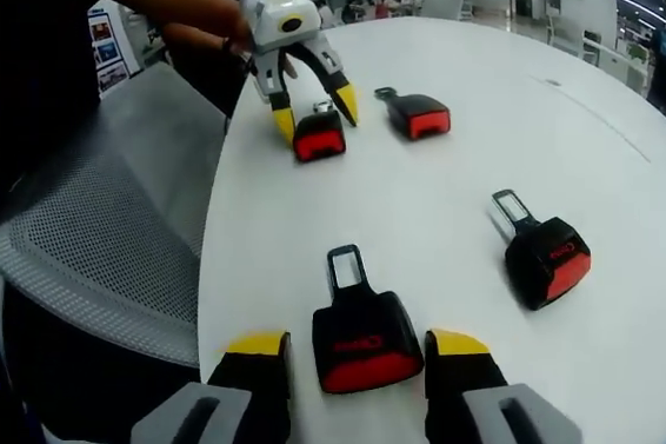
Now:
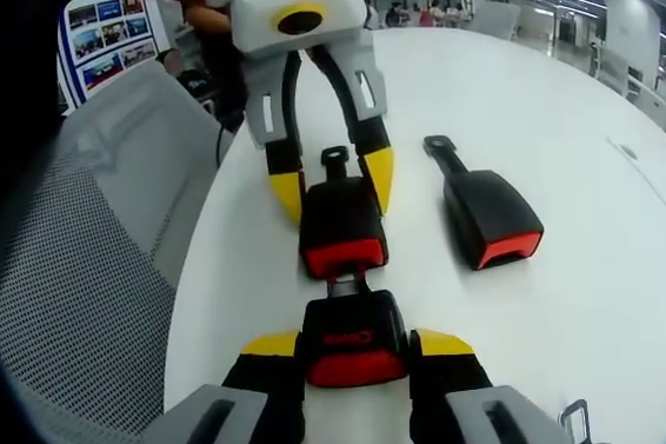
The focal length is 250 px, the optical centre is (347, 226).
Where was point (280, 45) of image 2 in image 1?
[281, 40]
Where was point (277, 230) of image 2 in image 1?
[281, 151]
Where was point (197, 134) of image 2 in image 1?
[200, 116]
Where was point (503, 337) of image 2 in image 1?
[437, 168]
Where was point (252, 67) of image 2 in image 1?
[259, 56]
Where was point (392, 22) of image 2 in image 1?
[348, 19]
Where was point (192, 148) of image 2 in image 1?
[201, 125]
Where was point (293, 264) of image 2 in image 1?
[296, 161]
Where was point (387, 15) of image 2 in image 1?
[343, 13]
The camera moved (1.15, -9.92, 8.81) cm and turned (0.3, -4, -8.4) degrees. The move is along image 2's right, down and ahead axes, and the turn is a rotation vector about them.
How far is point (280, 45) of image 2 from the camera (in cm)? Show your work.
Match in image 1: (281, 40)
Lens distortion: too large to triangulate
Estimated depth ≈ 10.8 cm
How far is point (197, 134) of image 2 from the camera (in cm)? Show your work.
Match in image 1: (200, 116)
Lens distortion: too large to triangulate
Estimated depth ≈ 28.5 cm
